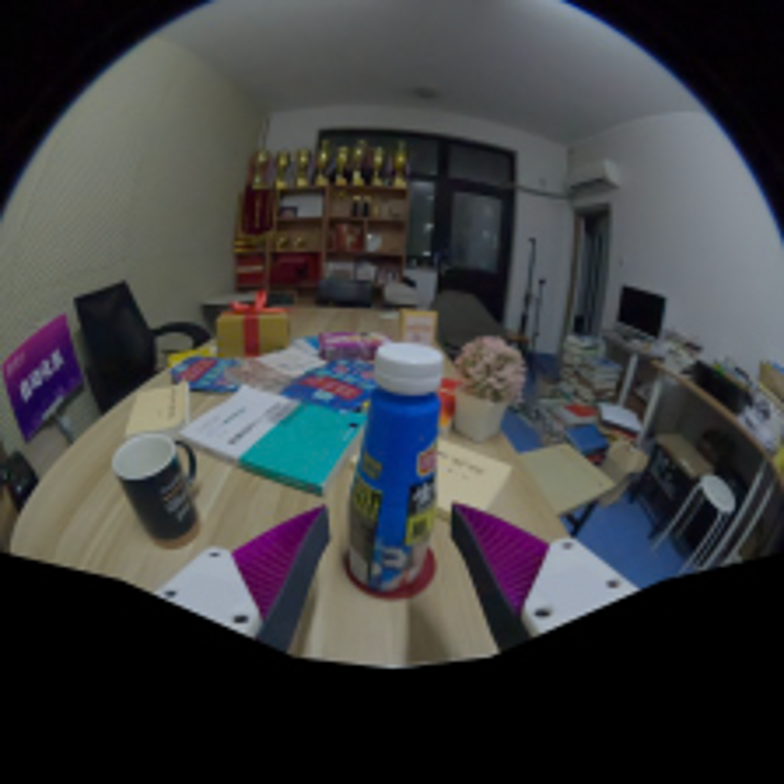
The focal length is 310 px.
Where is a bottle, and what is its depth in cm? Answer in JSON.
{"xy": [397, 463], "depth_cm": 17.3}
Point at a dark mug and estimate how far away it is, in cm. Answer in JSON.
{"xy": [155, 484], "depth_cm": 20.0}
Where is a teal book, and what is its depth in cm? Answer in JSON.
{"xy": [306, 446], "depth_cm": 41.1}
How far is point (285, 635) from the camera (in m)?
0.07
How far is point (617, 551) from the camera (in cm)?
102.8
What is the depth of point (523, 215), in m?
2.97
